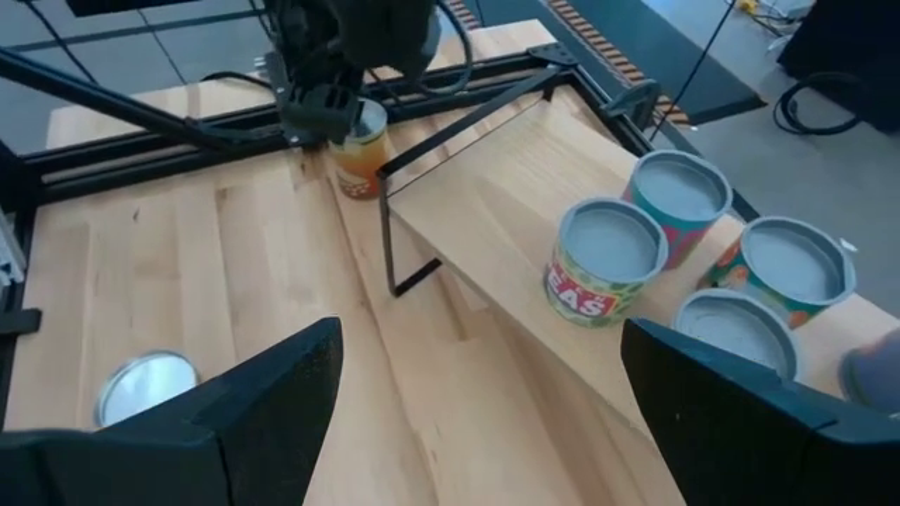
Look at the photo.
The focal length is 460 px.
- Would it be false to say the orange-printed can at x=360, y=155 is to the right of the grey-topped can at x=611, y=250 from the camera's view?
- Yes.
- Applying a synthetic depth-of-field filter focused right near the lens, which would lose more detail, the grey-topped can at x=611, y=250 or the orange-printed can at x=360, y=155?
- The orange-printed can.
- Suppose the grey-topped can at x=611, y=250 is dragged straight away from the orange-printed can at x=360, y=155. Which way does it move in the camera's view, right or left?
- Right.
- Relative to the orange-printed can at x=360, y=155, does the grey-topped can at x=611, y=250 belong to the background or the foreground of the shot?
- The foreground.
